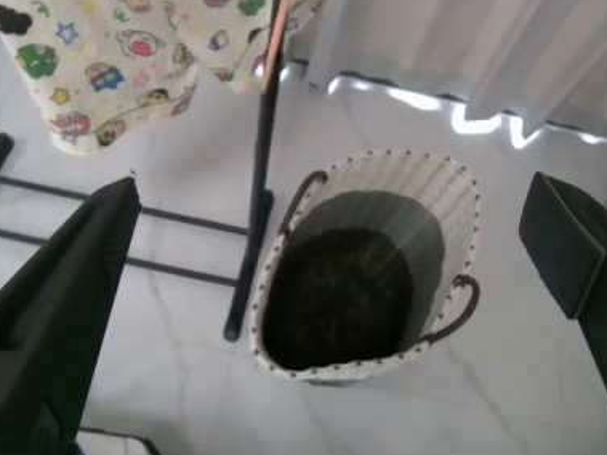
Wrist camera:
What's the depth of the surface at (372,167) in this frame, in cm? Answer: 101.5
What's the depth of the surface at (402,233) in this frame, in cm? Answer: 121.5
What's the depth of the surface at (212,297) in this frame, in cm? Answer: 128.5
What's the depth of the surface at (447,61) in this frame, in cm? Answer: 149.2
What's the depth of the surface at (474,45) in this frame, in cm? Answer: 142.4
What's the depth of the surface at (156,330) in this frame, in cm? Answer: 123.4
